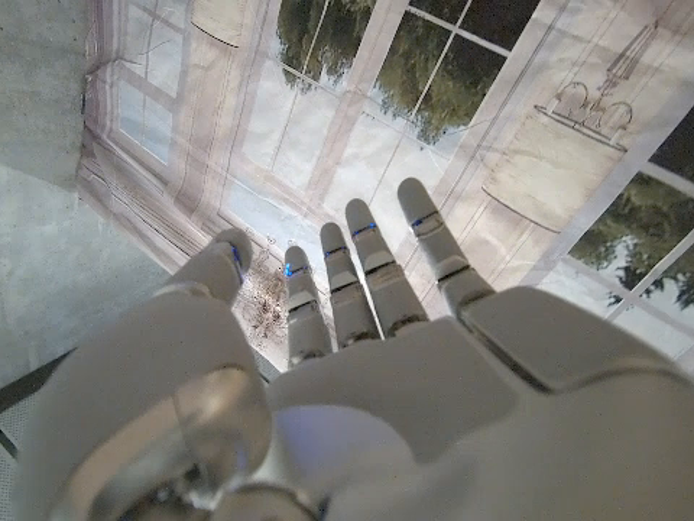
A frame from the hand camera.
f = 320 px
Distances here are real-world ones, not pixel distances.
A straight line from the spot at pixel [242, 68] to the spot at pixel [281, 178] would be 18.9 centimetres long.
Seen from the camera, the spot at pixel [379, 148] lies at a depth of 51.4 centimetres.
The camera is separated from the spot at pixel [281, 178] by 59.5 centimetres.
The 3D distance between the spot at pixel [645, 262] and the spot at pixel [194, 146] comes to 75.8 centimetres.
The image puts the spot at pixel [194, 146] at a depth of 65.8 centimetres.
